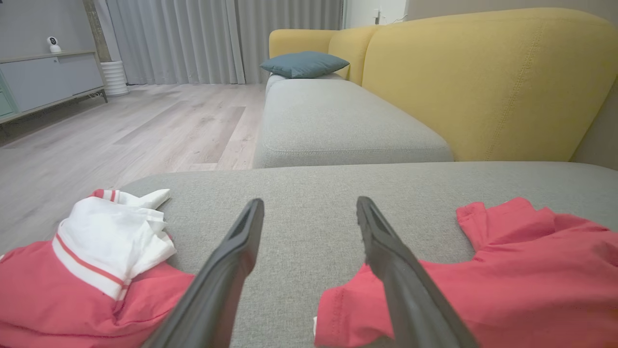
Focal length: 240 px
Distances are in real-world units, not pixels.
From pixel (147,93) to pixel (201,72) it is 0.84 m.
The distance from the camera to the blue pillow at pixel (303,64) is 1.57 m.
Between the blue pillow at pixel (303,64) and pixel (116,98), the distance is 2.34 m.
